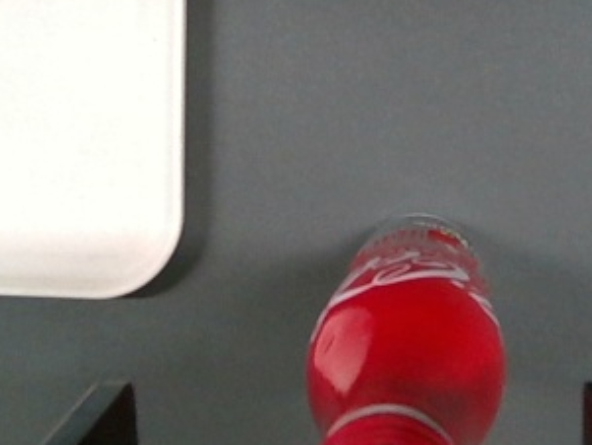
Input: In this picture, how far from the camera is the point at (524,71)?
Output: around 11.2 inches
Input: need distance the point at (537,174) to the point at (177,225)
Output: around 5.7 inches
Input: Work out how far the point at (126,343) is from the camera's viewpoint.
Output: around 12.9 inches
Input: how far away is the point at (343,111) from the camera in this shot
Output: around 11.8 inches
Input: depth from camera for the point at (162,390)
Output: around 12.9 inches
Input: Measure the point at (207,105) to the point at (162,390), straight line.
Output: around 4.6 inches
